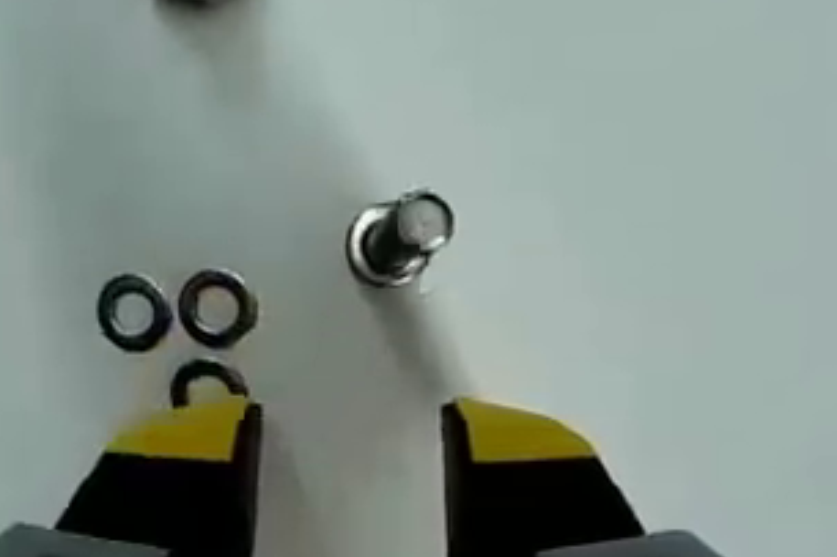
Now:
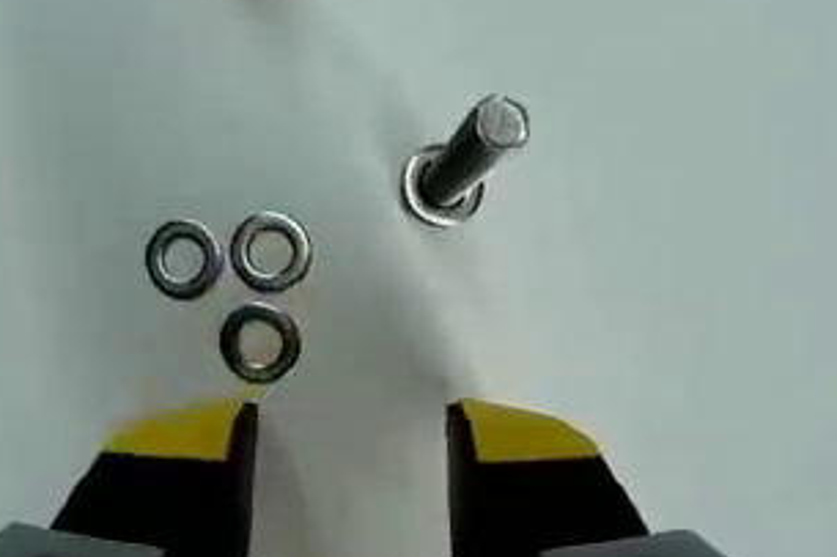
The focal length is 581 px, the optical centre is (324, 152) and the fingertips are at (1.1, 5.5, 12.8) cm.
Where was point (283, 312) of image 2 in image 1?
[231, 367]
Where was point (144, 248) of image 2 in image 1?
[96, 300]
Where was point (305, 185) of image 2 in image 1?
[257, 235]
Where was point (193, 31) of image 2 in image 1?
[141, 79]
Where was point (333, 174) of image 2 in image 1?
[282, 227]
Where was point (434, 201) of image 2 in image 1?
[378, 267]
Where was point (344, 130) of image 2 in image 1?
[294, 182]
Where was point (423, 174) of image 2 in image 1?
[368, 237]
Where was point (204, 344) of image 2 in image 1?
[157, 391]
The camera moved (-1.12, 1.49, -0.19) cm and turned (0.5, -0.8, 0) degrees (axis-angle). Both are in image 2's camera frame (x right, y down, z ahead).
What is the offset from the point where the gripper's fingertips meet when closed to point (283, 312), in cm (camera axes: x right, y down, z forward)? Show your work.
In image 1: (231, 367)
Lens distortion: too large to triangulate
Depth ~ 13.6 cm
Right of the camera ~ -1.0 cm
Down from the camera ~ 3.9 cm
From the fingertips = (right, down, depth) - fingertips = (-1.0, 3.9, 13.6) - (1.1, 5.5, 12.8) = (-2.1, -1.6, 0.8) cm
Between the fingers? maybe
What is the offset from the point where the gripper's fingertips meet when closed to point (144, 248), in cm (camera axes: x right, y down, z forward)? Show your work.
In image 1: (96, 300)
Lens distortion: too large to triangulate
Depth ~ 14.1 cm
Right of the camera ~ -4.6 cm
Down from the camera ~ 2.4 cm
From the fingertips = (right, down, depth) - fingertips = (-4.6, 2.4, 14.1) - (1.1, 5.5, 12.8) = (-5.7, -3.1, 1.3) cm
Between the fingers? no
